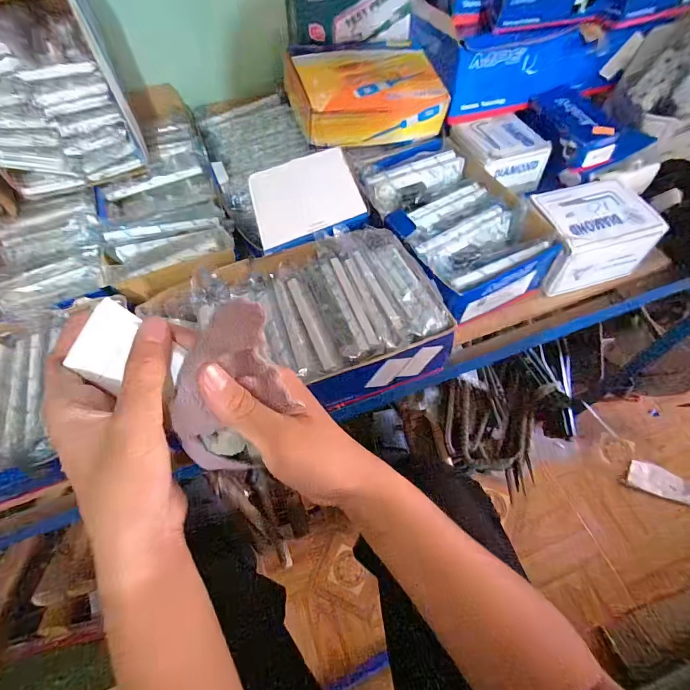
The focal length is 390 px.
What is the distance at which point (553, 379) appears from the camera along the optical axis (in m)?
0.90

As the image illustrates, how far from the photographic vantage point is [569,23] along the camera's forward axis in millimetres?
443

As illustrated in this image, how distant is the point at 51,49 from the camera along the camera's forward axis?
38.5cm

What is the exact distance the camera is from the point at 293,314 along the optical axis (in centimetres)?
39.5

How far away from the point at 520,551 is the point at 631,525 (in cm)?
30.9

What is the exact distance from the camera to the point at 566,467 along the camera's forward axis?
105.5cm

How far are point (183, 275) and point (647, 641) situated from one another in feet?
3.88

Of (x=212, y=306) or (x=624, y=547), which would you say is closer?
(x=212, y=306)

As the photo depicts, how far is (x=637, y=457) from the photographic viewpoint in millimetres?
1063

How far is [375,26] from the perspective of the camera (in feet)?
1.68

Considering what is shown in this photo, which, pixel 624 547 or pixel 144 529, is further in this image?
pixel 624 547

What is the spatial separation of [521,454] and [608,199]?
603 millimetres

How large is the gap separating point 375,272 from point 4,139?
1.408ft

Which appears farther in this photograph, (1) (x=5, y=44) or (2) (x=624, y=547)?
(2) (x=624, y=547)

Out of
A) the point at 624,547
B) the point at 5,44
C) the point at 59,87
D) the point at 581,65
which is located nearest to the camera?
the point at 5,44

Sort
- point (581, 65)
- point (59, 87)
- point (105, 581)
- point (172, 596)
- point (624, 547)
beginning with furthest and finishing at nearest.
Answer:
point (624, 547)
point (581, 65)
point (59, 87)
point (172, 596)
point (105, 581)

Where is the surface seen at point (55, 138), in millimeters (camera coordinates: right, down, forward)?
(-325, -232, 430)

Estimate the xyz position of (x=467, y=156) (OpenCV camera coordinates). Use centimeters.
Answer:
(15.1, -23.3, 48.0)

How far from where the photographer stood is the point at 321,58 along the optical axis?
47.5cm

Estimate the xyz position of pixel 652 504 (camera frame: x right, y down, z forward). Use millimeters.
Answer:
(810, 421, 1022)

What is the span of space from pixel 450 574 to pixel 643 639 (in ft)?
3.09

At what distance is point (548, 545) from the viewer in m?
0.98

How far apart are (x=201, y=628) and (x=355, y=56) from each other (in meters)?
0.61
